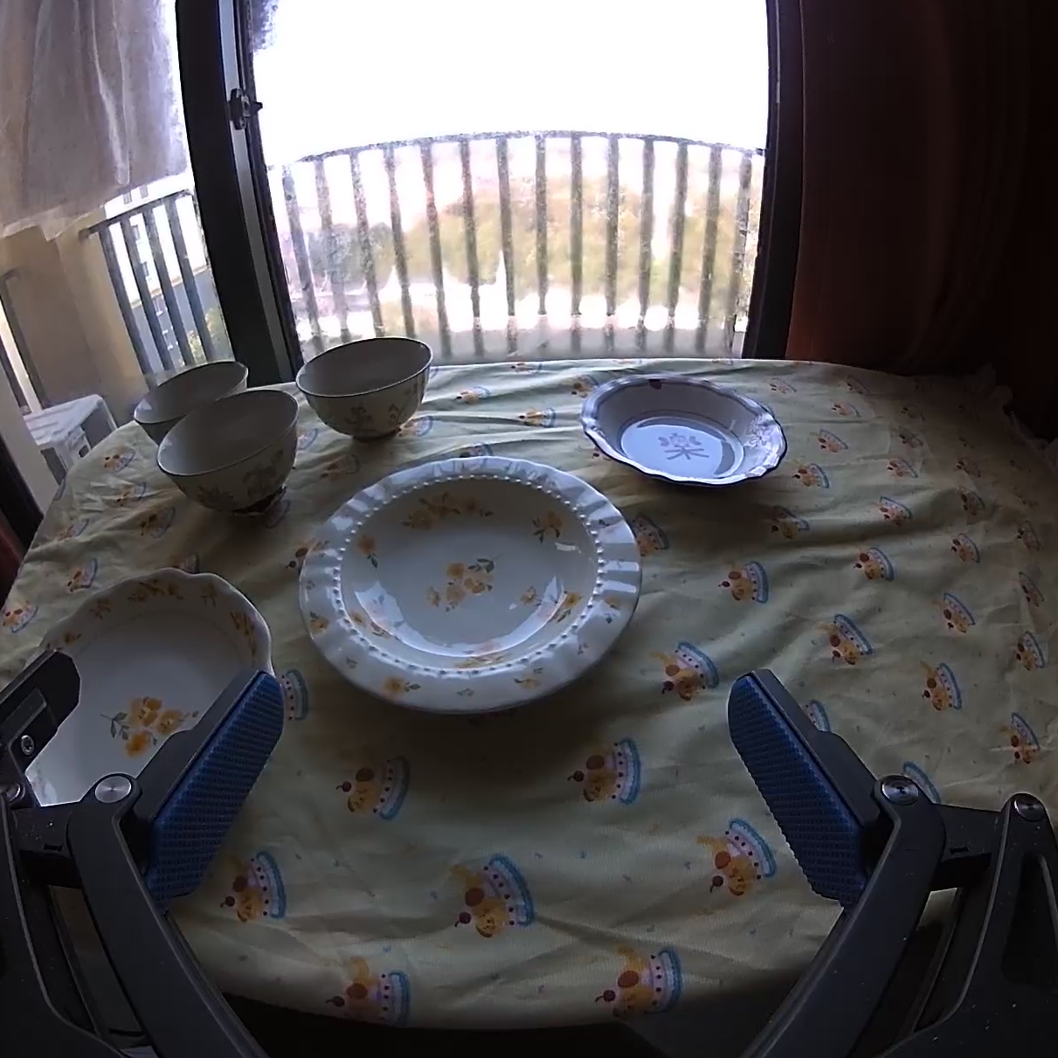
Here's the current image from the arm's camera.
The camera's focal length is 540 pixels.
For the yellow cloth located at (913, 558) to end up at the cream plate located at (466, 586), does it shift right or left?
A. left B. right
A
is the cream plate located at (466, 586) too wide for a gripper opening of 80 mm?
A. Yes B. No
A
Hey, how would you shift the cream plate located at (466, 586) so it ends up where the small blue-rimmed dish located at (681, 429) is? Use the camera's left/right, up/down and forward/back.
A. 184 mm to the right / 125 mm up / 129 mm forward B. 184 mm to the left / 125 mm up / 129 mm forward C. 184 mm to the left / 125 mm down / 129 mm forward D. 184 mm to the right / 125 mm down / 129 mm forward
A
